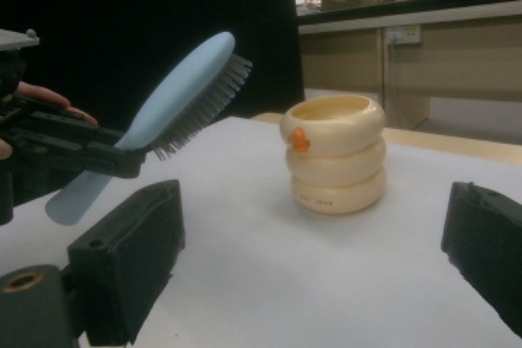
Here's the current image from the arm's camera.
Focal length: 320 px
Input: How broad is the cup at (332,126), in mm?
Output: 96 mm.
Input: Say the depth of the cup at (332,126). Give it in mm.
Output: 277 mm.
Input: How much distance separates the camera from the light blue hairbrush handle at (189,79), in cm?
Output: 22.5 cm.
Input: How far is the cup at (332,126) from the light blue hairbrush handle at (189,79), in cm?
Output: 12.5 cm.
